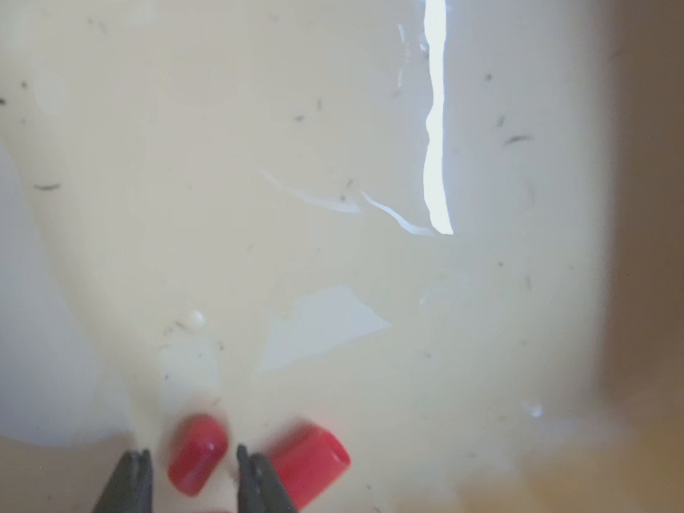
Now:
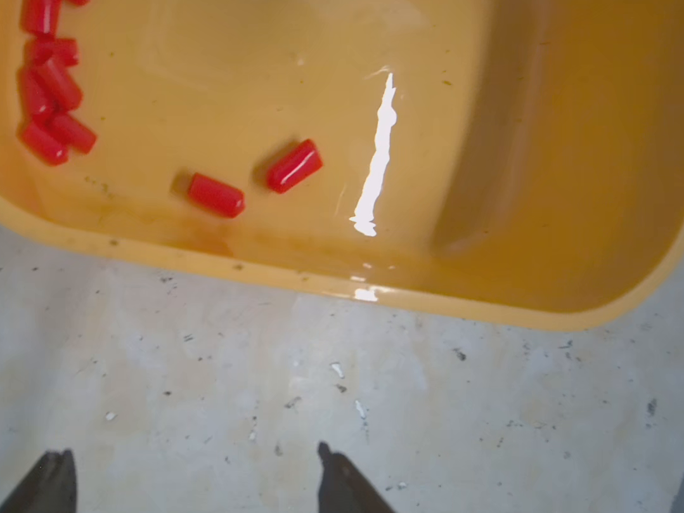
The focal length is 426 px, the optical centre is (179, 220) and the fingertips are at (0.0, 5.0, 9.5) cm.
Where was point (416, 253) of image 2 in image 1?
[579, 430]
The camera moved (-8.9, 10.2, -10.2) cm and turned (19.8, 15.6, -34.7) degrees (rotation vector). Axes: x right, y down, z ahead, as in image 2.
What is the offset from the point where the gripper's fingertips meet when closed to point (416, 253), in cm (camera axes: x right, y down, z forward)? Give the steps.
Same point in image 1: (579, 430)
Lens distortion: small
Without the rotation = (579, 430) rotated by (-19.8, -15.6, 34.7) degrees = (251, 806)
Parallax in y = 806 - 253 = 553 px
Pixels from centre = 806 - 220 = 586 px
Depth = (focal length × move down - pixels from centre × move ahead) / parallax = (426 × 10.2 - 586 × (-10.2)) / 553 = (4345.2 - (-5977.2)) / 553 = 10322.4 / 553 = 18.7 cm
Right of the camera ≈ 10.5 cm
Down from the camera ≈ 1.3 cm
Offset = (right, down, depth) - fingertips = (10.5, 1.3, 18.7) - (0.0, 5.0, 9.5) = (10.5, -3.7, 9.2) cm
Would the fingertips close on that exact spot? no
